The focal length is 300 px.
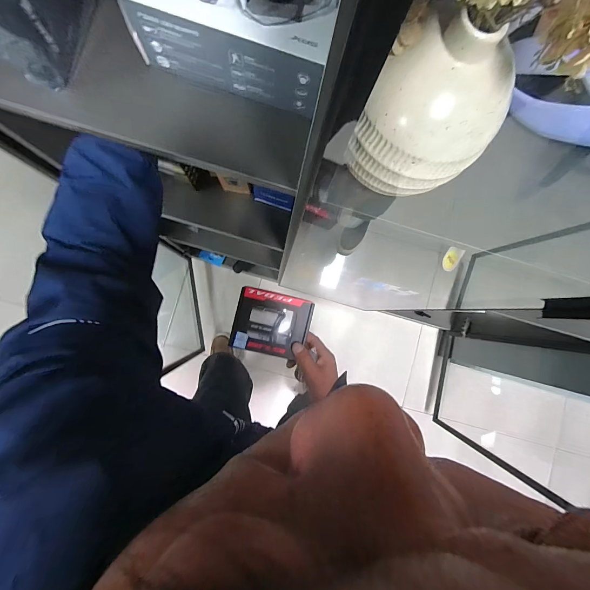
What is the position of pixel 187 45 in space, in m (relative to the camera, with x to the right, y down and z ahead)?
(-0.099, -0.230, 0.277)

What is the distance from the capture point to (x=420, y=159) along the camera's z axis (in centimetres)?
23.3

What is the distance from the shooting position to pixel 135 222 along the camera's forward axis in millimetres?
370

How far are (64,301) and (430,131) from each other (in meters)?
0.34

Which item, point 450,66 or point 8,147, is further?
point 8,147

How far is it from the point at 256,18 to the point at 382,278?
1177 millimetres

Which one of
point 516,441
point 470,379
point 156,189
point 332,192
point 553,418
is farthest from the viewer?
point 470,379

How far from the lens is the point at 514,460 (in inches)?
60.36

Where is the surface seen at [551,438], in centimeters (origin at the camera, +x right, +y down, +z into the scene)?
(118.2, 66.3, 138.2)

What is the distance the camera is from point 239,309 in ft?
1.76

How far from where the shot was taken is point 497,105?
214 mm

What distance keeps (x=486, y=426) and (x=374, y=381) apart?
2.720 ft

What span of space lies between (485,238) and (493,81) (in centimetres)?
157.9

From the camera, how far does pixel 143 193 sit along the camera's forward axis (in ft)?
1.24

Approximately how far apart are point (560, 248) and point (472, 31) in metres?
1.12

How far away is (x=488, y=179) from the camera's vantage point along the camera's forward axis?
4.749ft

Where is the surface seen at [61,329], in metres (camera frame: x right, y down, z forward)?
(-0.197, 0.029, 0.253)

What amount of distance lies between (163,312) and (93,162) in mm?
1009

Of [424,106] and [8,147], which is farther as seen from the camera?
[8,147]

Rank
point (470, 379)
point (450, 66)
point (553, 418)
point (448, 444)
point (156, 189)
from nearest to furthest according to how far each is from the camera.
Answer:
point (450, 66)
point (156, 189)
point (448, 444)
point (553, 418)
point (470, 379)

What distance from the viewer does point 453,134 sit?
0.709 ft

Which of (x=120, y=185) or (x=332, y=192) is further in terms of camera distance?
(x=332, y=192)

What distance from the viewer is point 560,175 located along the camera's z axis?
50.79 inches
